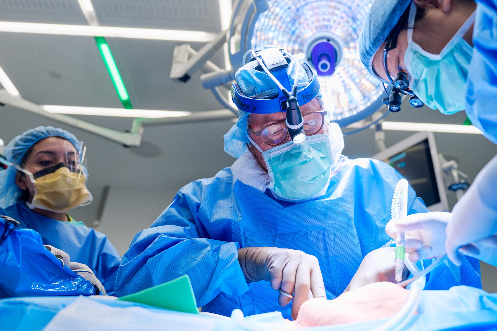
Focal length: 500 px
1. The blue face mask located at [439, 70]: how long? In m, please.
0.183 meters
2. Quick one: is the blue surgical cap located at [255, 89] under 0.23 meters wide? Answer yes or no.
yes
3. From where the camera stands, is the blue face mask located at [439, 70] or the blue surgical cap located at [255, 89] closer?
the blue face mask
